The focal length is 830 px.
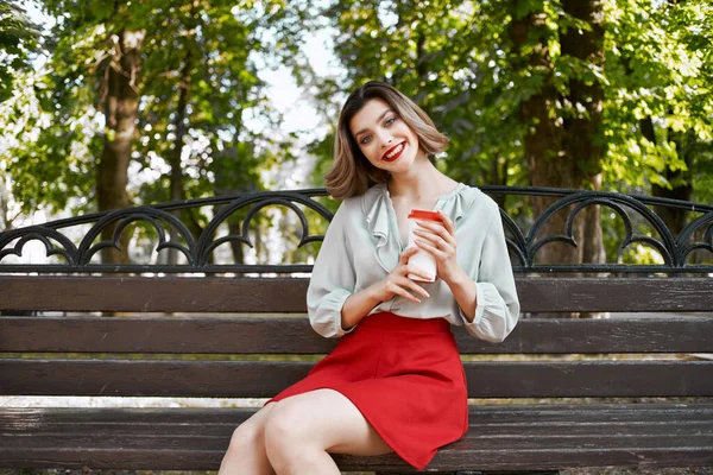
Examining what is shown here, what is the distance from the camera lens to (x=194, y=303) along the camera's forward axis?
3.72m

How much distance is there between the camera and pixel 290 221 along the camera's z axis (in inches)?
1350

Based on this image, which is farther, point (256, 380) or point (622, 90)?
point (622, 90)

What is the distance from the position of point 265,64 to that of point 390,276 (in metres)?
12.4

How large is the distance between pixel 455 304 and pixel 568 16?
4.69 m

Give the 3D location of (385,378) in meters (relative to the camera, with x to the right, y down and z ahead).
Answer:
(0.10, 0.49, 2.87)

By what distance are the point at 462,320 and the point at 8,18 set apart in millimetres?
2883

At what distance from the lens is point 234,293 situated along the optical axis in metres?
3.71

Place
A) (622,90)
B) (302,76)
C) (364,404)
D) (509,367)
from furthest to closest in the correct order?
(302,76) > (622,90) > (509,367) > (364,404)

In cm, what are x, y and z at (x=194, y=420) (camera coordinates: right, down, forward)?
(-67, 76, 343)

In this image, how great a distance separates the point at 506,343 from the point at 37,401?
13.7 ft

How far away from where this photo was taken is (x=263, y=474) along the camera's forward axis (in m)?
2.67

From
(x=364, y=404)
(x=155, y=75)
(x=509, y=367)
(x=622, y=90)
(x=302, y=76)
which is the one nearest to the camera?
(x=364, y=404)

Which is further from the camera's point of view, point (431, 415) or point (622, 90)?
point (622, 90)

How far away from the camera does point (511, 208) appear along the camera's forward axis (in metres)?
16.8

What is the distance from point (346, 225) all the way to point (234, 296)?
0.78 meters

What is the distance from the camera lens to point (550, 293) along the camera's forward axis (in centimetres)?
369

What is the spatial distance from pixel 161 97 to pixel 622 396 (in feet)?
36.4

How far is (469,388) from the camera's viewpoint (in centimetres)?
365

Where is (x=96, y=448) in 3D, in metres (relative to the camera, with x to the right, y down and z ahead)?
(-0.95, 0.77, 3.01)

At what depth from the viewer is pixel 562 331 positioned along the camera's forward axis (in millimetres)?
3680

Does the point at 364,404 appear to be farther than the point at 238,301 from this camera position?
No

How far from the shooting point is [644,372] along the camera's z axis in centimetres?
368
